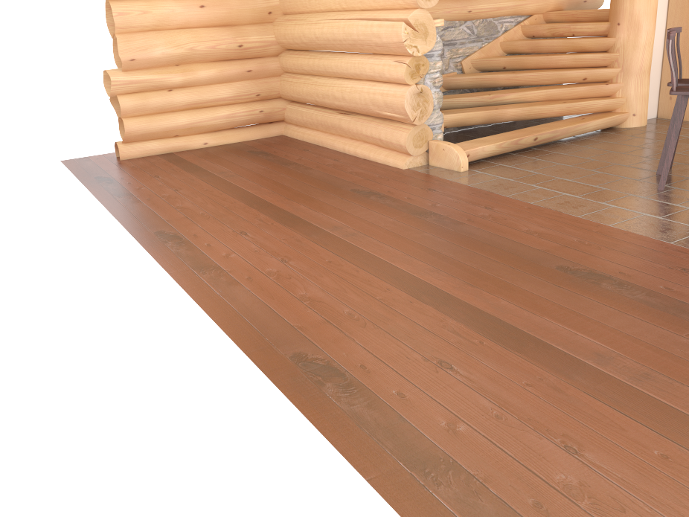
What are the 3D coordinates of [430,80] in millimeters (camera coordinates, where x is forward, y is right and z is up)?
(7052, 921, 1905)

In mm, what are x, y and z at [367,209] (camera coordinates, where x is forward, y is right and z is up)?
(5839, 208, 435)

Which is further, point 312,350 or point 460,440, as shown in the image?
point 312,350

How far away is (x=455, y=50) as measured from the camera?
862 centimetres

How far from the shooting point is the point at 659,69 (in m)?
8.78

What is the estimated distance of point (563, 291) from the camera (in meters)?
3.97

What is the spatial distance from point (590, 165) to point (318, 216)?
302 centimetres

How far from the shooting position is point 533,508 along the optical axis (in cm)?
231

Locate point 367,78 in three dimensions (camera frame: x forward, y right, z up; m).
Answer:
(7.51, 0.26, 2.05)

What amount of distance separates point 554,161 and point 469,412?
4808 millimetres

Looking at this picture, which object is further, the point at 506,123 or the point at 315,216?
the point at 506,123

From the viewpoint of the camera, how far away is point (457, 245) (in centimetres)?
484

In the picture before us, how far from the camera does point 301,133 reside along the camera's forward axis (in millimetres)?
9146

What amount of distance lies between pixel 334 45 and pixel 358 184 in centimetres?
213

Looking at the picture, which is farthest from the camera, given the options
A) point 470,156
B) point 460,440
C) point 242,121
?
point 242,121

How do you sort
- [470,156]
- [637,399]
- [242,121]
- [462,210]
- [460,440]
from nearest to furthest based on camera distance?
[460,440], [637,399], [462,210], [470,156], [242,121]

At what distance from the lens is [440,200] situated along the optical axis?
19.5 ft

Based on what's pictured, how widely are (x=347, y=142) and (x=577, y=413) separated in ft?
19.1

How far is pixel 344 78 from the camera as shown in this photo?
8064 millimetres

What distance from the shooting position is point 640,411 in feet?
9.18

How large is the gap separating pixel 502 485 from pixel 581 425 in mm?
519

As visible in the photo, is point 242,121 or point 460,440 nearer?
point 460,440

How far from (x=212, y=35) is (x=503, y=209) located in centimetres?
507
